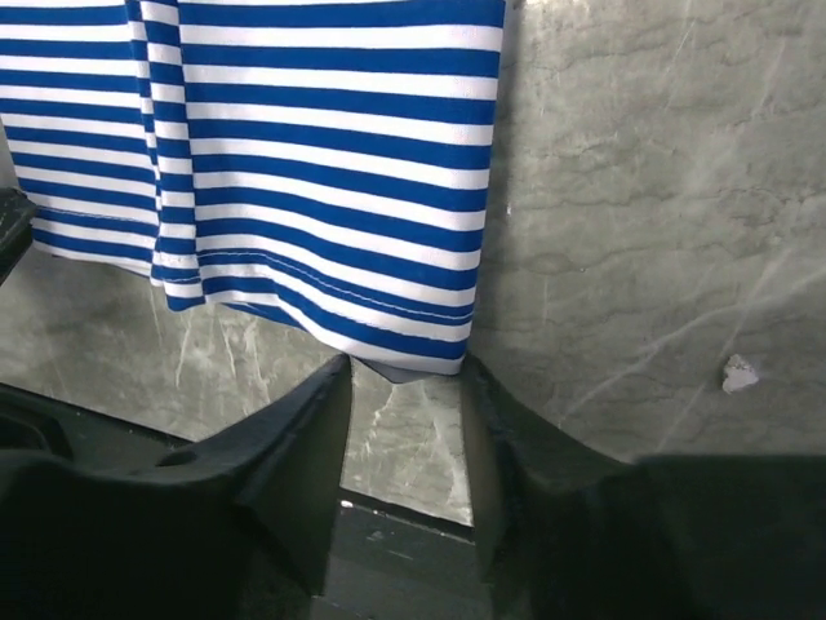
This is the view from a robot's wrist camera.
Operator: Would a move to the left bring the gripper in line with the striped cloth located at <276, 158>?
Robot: Yes.
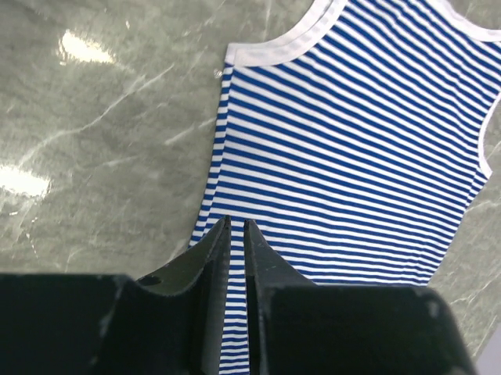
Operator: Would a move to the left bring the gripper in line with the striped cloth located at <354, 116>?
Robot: No.
